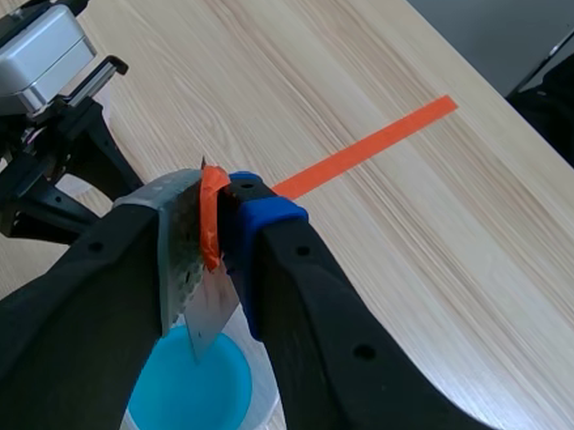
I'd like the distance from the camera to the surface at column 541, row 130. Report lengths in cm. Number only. 77
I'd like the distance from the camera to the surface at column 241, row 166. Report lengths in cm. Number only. 46
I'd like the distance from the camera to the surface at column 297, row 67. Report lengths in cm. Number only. 53
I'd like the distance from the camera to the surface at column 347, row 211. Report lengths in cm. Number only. 47
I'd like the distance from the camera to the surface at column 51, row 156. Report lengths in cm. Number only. 26
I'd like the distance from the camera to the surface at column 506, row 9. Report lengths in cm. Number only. 101
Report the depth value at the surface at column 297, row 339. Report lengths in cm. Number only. 8
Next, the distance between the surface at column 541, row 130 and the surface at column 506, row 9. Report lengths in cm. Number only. 38
